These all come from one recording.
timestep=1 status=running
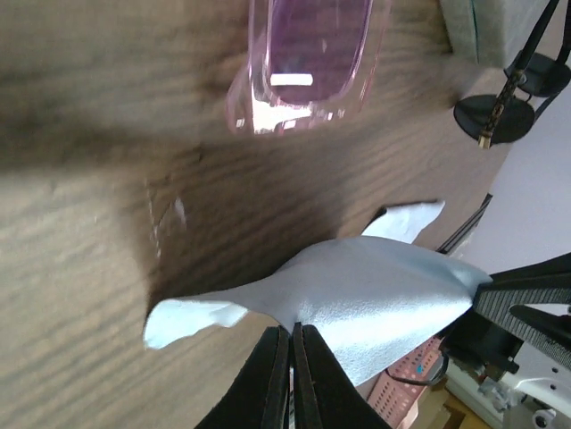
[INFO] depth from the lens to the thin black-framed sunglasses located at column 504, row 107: 236 mm.
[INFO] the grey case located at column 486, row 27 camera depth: 178 mm.
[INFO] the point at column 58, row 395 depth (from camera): 125 mm.
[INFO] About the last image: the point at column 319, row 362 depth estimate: 69 mm.
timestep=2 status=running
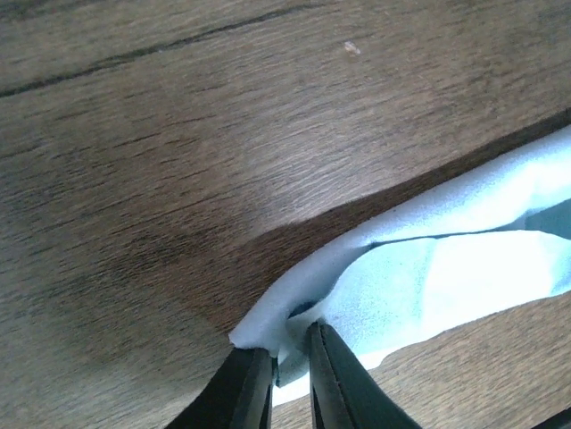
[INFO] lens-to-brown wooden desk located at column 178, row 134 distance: 74 mm.
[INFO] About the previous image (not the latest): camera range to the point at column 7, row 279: 92 mm.
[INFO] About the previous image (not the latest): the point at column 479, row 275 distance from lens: 178 mm.
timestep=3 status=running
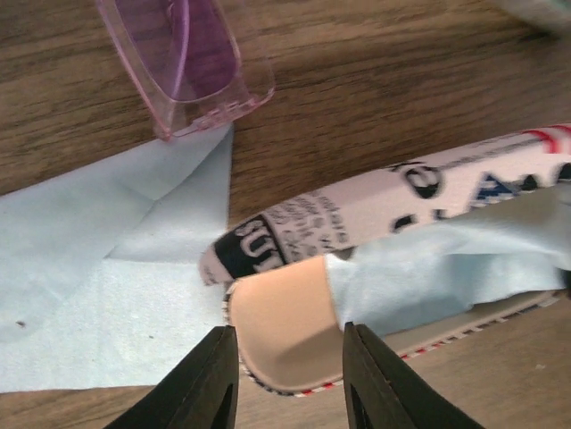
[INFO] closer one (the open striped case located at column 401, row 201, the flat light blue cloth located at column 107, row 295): The open striped case.
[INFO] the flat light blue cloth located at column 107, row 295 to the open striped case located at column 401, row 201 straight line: 131 mm.
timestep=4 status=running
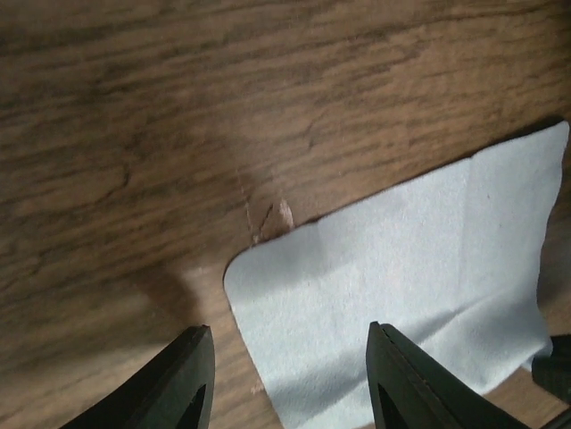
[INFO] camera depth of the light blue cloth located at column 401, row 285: 131 mm.
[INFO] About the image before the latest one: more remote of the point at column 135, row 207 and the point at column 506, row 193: The point at column 135, row 207.
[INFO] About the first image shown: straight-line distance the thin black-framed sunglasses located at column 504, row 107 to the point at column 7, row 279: 280 mm.
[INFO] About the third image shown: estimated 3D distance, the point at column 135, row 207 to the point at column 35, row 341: 74 mm.
